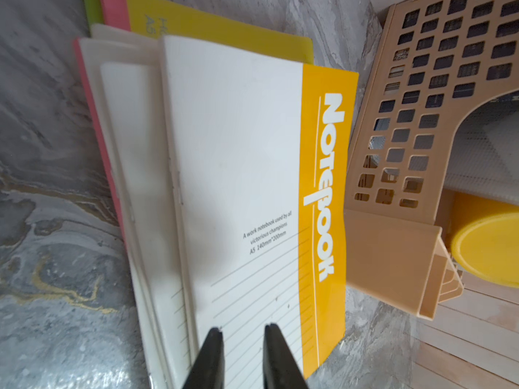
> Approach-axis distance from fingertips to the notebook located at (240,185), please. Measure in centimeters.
about 4.2 centimeters
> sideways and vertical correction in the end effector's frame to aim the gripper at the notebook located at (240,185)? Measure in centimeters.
0.2 centimeters to the left; 4.1 centimeters up
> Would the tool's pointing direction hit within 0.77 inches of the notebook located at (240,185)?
no
